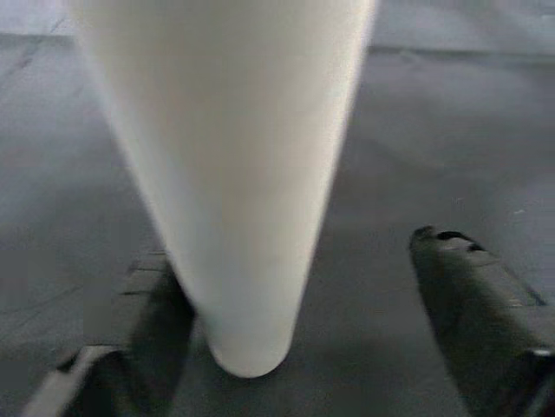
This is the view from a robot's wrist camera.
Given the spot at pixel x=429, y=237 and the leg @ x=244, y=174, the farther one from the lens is the spot at pixel x=429, y=237.
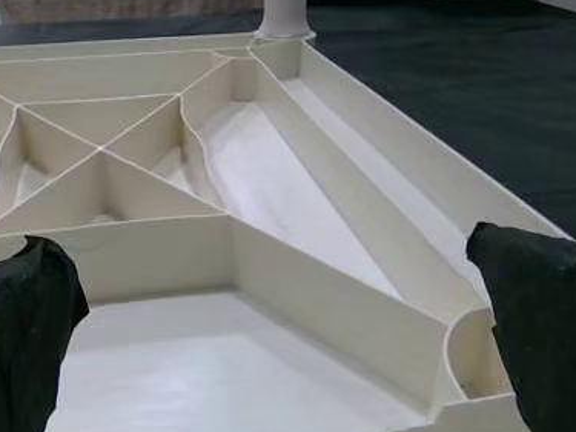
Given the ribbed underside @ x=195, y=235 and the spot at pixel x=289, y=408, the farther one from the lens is the ribbed underside @ x=195, y=235.
